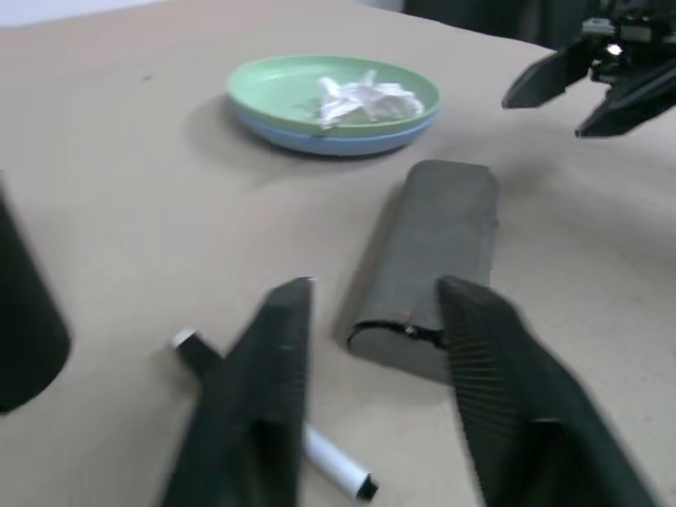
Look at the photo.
Pixel (256, 214) and the light blue plate at (326, 143) sit about 8.2 cm from each other.
Along the camera's viewing axis, the light blue plate at (326, 143) is 31.2 cm out.
Of the two, pixel (412, 349) and pixel (154, 300), the one nearest the camera is pixel (412, 349).
In this photo, of pixel (121, 317) and pixel (256, 214), the more distant one is pixel (256, 214).
From the camera's viewpoint, the farther of pixel (449, 281) and pixel (351, 451) is pixel (351, 451).
Between pixel (412, 349) and pixel (340, 355), the distance is 3.8 cm.
The range from the camera to pixel (340, 355) is 19.8 cm.
